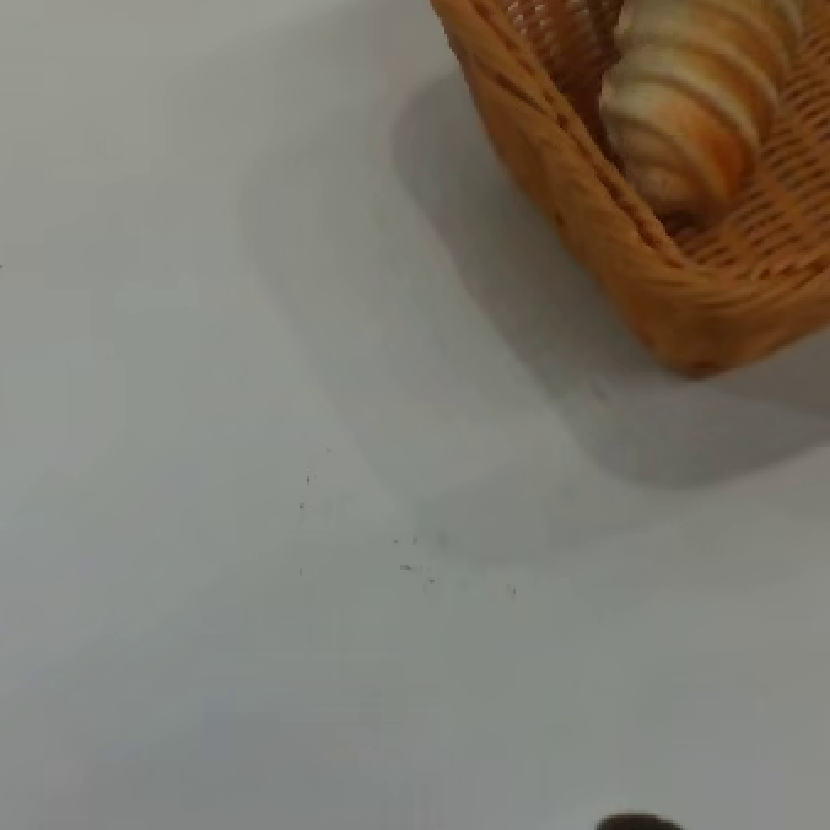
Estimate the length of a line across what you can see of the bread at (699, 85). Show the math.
Real size ≈ 5.7 cm
Edge pixels: (616, 63), (780, 107)
Size in pixels = √((780 − 616)² + (107 − 63)²) = 170 px
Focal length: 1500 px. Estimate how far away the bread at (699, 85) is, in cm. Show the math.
Depth = focal length × real size ÷ size in pixels = 1500 × 5.7 ÷ 170 = 50.3 cm
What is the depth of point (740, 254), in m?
0.521
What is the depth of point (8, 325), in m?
0.540
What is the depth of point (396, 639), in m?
0.473
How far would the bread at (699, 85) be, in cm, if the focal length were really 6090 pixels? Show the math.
Depth = focal length × real size ÷ size in pixels = 6090 × 5.7 ÷ 170 = 204.2 cm
